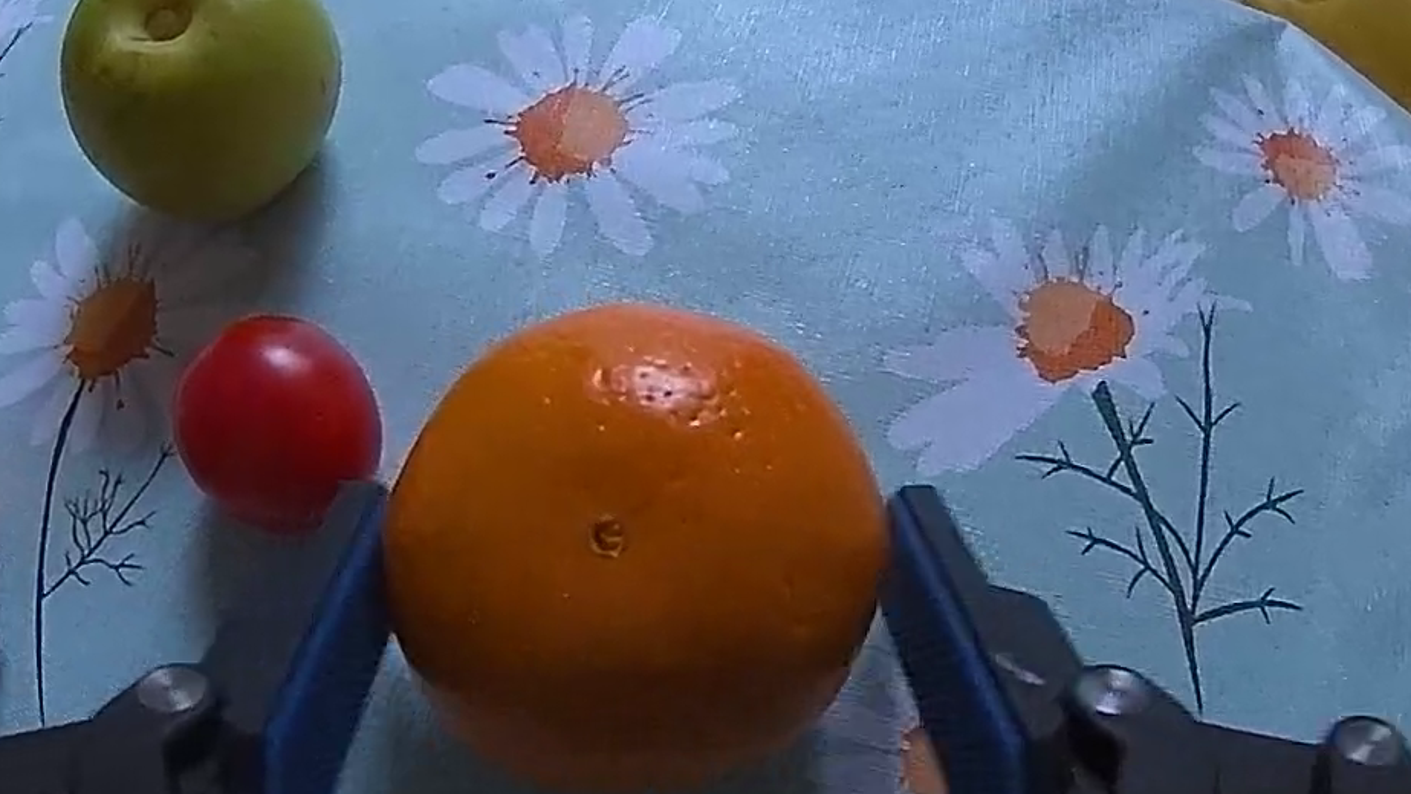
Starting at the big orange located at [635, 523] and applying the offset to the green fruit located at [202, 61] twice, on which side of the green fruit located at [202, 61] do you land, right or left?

left

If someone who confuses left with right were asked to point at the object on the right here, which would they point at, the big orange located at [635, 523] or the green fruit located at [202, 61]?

the green fruit

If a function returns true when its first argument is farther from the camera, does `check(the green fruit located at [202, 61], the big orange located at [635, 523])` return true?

yes

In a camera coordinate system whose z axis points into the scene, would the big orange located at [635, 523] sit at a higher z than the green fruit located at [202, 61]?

no

